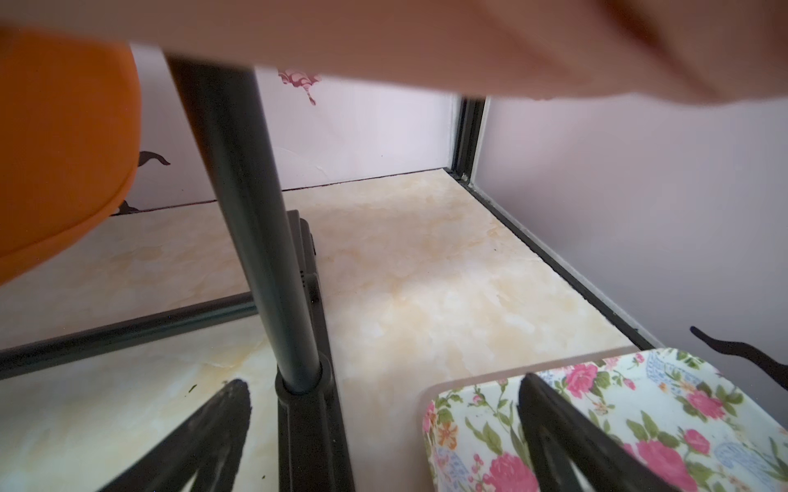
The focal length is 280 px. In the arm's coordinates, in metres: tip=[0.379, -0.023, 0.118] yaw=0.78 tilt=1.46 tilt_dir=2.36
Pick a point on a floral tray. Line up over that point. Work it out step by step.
Floral tray: pixel (639, 421)
Going straight down, the gripper lands: below the image
Offset right in the image ≈ 0.169 m
Offset up in the image ≈ 0.043 m
Image right, in the arm's axes = (cos(yaw), sin(yaw)) = (cos(0.78), sin(0.78)) = (0.711, 0.703)
Image up, in the arm's axes = (-sin(yaw), cos(yaw)) = (-0.703, 0.711)
Move = offset right × image right + offset up × image up = 0.169 × (0.711, 0.703) + 0.043 × (-0.703, 0.711) = (0.090, 0.149) m
Goal = tip + move = (0.379, -0.023) + (0.090, 0.149) = (0.469, 0.126) m
Length of the move = √(0.090² + 0.149²) = 0.174 m
Lined up before the move (within 0.02 m)? 0.174 ≥ 0.02, so no
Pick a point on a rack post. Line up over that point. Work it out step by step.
Rack post: pixel (255, 213)
Going straight down, the gripper lands: below the image
Offset right in the image ≈ -0.048 m
Offset up in the image ≈ 0.037 m
Image right, in the arm's axes = (cos(yaw), sin(yaw)) = (cos(0.78), sin(0.78)) = (0.711, 0.703)
Image up, in the arm's axes = (-sin(yaw), cos(yaw)) = (-0.703, 0.711)
Move = offset right × image right + offset up × image up = -0.048 × (0.711, 0.703) + 0.037 × (-0.703, 0.711) = (-0.060, -0.007) m
Goal = tip + move = (0.379, -0.023) + (-0.060, -0.007) = (0.319, -0.030) m
Length of the move = √((-0.060)² + (-0.007)²) = 0.060 m
Lined up before the move (within 0.02 m)? 0.060 ≥ 0.02, so no
